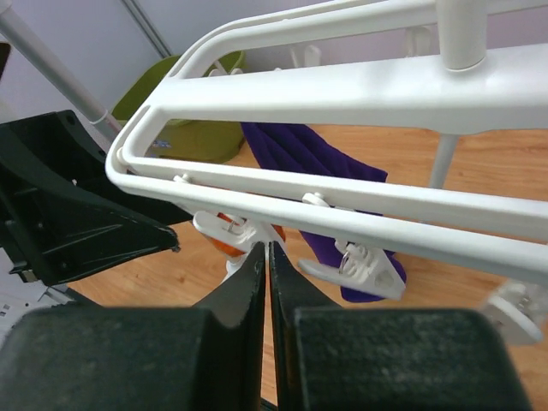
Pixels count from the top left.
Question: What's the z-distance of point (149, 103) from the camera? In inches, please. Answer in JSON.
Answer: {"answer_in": 7.8}

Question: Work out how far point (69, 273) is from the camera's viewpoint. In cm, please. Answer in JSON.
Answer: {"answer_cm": 20.9}

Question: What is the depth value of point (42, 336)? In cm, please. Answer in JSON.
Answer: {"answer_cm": 3.2}

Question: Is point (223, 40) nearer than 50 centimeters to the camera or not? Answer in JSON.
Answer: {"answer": true}

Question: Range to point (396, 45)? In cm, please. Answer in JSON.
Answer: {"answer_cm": 71.6}

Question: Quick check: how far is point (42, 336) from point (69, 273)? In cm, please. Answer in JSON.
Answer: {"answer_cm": 20.8}

